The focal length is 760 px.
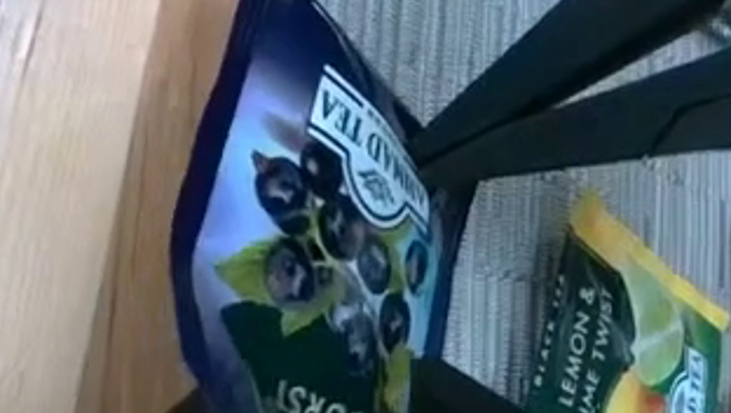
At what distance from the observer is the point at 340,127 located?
3.57 inches

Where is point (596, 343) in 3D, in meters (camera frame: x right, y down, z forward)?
(0.047, 0.029, 0.161)

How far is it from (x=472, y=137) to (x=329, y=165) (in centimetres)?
4.8

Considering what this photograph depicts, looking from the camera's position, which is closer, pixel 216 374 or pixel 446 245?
pixel 216 374

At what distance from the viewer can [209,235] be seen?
0.232 feet

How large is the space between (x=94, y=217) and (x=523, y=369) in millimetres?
92

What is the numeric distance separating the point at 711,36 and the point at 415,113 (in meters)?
0.119

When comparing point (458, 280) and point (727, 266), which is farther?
point (727, 266)

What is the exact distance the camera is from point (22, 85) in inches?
3.61

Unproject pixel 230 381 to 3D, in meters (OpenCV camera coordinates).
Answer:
(-0.013, 0.017, 0.071)

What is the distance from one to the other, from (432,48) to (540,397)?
0.227 ft

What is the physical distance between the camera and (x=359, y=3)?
134 mm

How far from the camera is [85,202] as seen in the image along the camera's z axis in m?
0.095

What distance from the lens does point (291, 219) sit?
0.261ft

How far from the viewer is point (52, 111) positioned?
0.094 metres

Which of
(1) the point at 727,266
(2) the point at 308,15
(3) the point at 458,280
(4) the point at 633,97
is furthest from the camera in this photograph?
(1) the point at 727,266

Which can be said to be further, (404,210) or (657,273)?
(657,273)

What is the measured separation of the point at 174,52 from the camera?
0.352 feet

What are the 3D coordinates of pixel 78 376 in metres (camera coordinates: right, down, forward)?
(-0.036, 0.021, 0.092)

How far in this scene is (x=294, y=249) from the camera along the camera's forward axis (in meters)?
0.079

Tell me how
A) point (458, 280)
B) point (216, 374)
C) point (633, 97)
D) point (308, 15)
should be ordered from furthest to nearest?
point (458, 280) → point (633, 97) → point (308, 15) → point (216, 374)

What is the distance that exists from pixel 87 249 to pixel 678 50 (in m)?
0.167

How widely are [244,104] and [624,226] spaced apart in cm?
12.0
